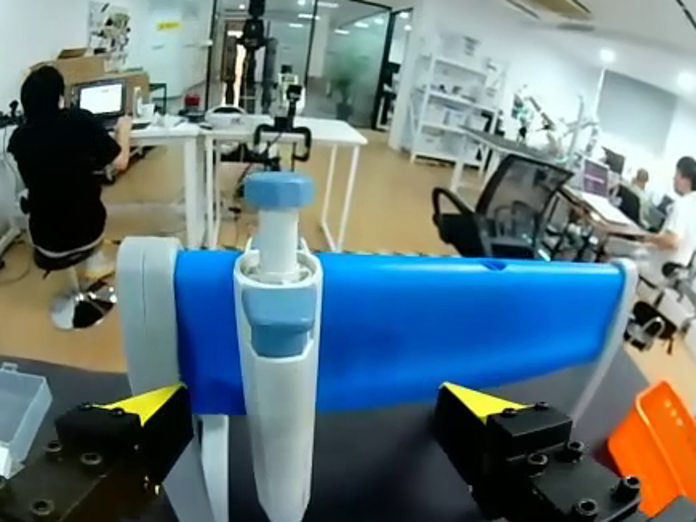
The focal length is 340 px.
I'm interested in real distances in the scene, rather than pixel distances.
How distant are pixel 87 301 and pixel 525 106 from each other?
10.642 feet

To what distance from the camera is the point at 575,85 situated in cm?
409.4

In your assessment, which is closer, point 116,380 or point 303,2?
point 116,380

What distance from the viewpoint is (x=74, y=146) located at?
0.905 meters

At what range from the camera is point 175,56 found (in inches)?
163.01

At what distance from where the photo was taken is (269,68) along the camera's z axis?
8.262ft

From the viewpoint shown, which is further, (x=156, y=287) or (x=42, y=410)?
(x=42, y=410)

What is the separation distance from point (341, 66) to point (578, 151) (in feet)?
13.025

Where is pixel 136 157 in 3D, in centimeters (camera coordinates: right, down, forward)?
(-217.0, -109.8, 293.2)

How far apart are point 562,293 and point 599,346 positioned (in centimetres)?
8.5

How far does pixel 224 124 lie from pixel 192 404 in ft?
4.964

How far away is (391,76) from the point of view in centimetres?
503.4

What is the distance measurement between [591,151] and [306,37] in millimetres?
4356

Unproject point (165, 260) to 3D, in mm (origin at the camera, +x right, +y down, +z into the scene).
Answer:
(-59, 0, 100)

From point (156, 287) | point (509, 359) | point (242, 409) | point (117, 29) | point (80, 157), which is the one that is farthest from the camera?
point (117, 29)

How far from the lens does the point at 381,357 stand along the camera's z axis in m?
0.137

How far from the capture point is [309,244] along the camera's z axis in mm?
2117

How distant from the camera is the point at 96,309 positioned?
1285mm

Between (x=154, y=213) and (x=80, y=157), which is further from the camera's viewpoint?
(x=154, y=213)

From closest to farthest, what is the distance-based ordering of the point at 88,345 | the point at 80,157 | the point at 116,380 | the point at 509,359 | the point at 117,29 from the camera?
the point at 509,359, the point at 116,380, the point at 80,157, the point at 88,345, the point at 117,29

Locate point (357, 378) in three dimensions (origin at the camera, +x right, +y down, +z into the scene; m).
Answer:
(0.005, 0.049, 0.137)

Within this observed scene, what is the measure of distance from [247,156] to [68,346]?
2.206 meters

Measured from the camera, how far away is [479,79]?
3.925 meters
